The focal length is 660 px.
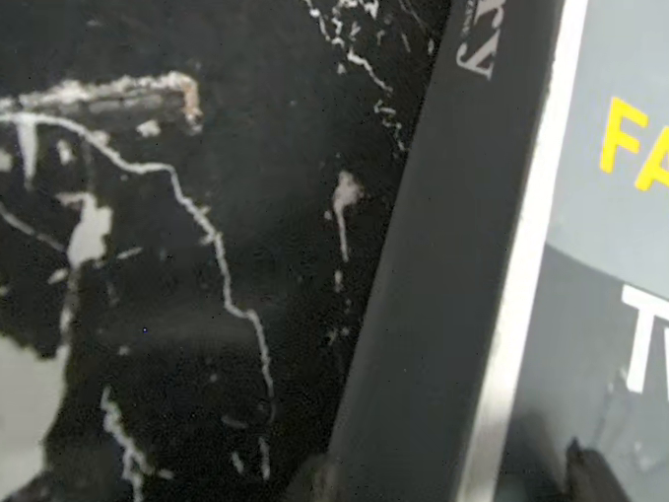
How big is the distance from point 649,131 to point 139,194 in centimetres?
8.2

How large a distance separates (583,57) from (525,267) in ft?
0.109

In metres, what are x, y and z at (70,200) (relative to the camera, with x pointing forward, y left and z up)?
(0.103, 0.036, 0.008)

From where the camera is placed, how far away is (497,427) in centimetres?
9.2

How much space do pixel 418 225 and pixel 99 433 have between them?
2.11 inches

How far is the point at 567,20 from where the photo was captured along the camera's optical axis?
96mm

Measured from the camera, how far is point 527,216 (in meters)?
0.094

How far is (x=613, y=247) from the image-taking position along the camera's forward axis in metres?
0.100

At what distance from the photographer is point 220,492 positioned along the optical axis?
0.114 m

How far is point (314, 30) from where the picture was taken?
0.380 feet

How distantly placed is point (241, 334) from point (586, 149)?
6.1 cm

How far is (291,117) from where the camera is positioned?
4.53 inches

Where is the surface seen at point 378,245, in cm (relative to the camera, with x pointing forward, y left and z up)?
(12.2, -0.9, 0.2)

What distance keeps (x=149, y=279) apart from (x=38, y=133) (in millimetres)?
25

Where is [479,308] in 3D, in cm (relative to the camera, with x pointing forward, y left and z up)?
(9.6, -2.1, -0.7)

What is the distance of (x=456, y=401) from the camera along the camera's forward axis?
9.5 centimetres

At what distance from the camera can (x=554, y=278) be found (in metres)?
0.096
